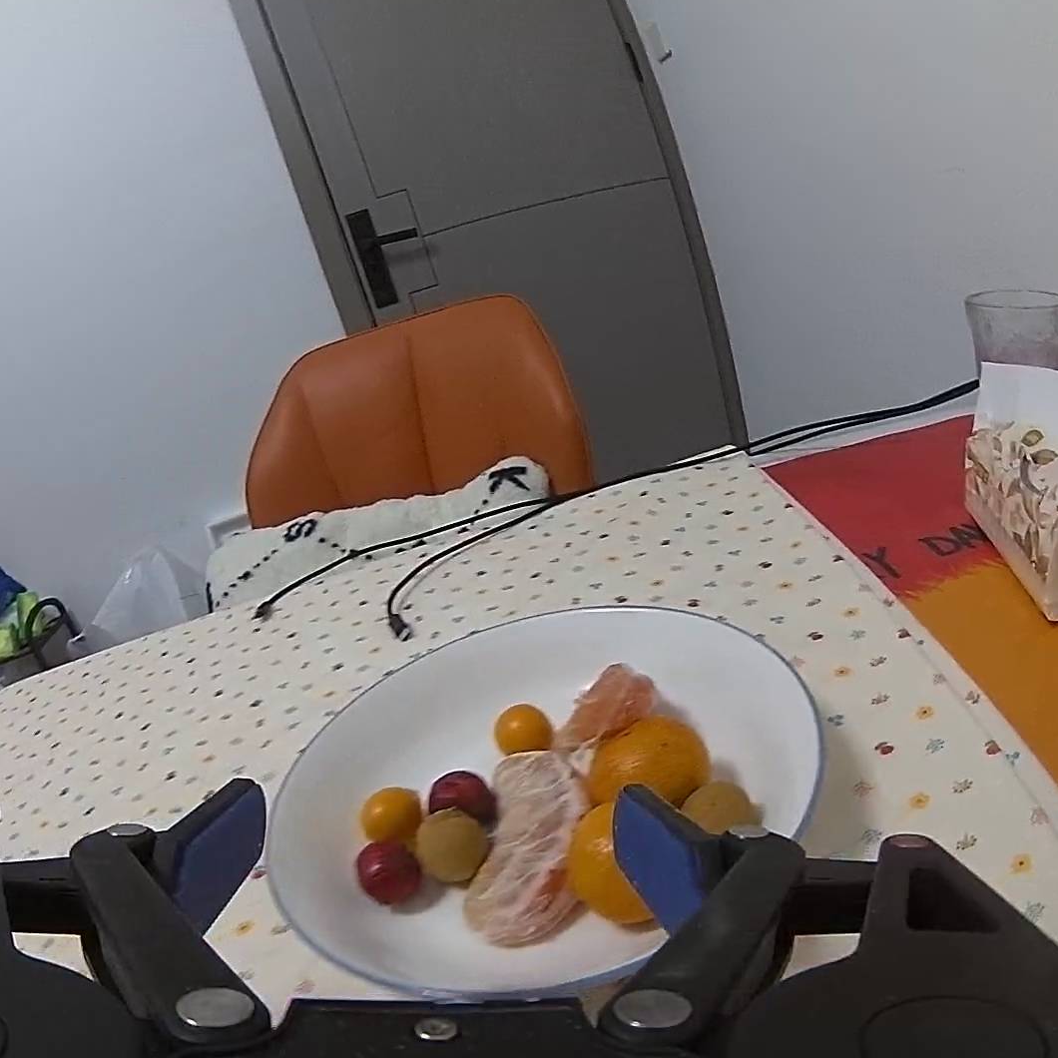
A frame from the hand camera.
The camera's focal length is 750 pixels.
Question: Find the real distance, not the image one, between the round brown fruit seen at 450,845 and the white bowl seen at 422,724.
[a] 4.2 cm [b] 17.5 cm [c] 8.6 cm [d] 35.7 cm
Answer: [c] 8.6 cm

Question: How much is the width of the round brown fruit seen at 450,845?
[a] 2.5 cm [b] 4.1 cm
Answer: [a] 2.5 cm

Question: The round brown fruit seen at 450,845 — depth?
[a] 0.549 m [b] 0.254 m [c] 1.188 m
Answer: [b] 0.254 m

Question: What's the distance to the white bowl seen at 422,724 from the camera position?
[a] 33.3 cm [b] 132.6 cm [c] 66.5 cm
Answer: [a] 33.3 cm

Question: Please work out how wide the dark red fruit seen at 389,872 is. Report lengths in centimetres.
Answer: 2.2 cm

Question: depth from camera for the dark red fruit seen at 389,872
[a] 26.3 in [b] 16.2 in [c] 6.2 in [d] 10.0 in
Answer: [d] 10.0 in

